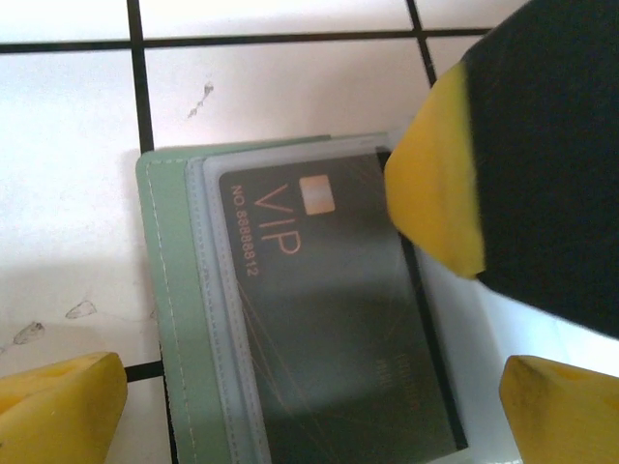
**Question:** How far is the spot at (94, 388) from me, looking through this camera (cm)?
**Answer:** 8.2 cm

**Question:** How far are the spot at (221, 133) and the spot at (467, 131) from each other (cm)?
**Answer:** 8.2 cm

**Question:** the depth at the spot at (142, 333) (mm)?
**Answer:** 102 mm

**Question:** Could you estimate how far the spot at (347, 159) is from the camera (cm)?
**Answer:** 11.3 cm

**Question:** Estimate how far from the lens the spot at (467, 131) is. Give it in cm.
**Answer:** 5.8 cm

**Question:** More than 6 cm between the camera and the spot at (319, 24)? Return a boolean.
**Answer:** true

